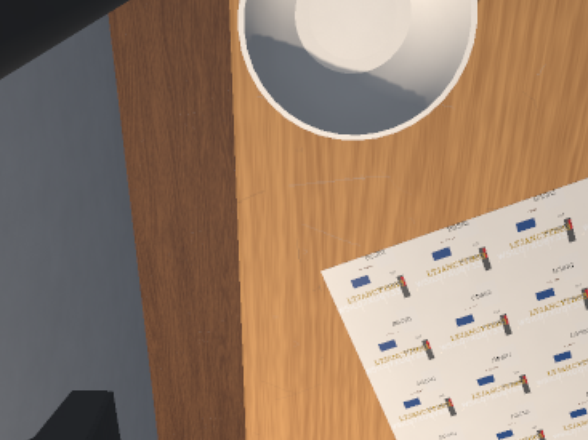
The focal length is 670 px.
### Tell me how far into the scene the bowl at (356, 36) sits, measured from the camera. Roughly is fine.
Looks like 381 mm.

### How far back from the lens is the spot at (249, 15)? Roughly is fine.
Its depth is about 350 mm.

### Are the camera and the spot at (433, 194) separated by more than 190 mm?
Yes.

